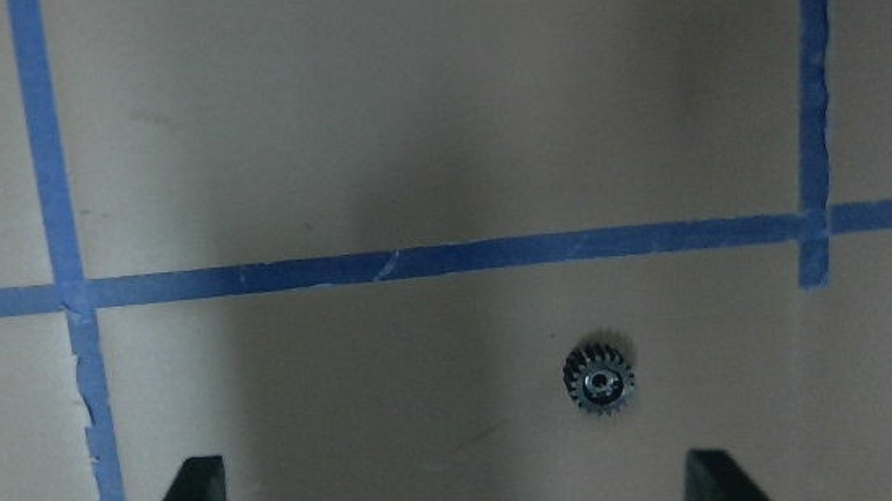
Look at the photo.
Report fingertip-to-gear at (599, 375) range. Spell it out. One hundred eight millimetres
